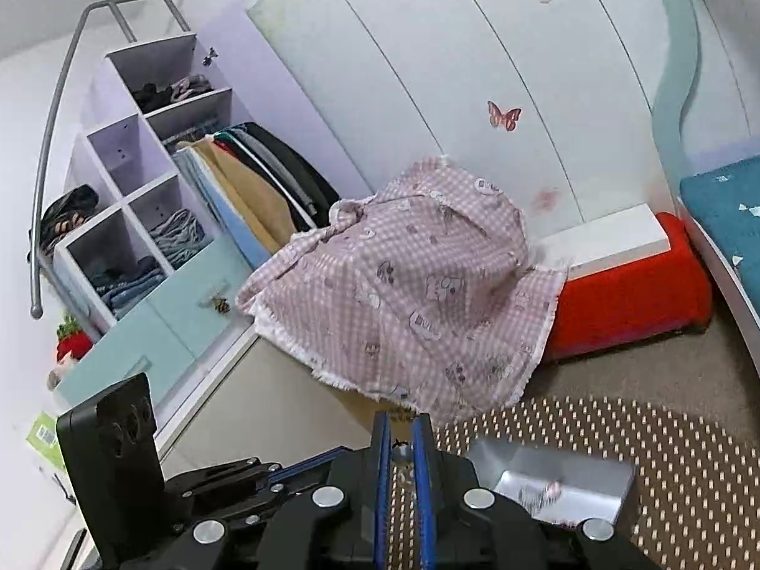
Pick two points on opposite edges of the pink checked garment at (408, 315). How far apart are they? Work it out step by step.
Real size ≈ 77.6 cm
Endpoints: (331, 384), (520, 216)
Size in pixels = √((520 - 331)² + (384 - 216)²) = 253 px
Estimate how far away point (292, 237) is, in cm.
119.5
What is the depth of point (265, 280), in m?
1.137
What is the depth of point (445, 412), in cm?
95.0
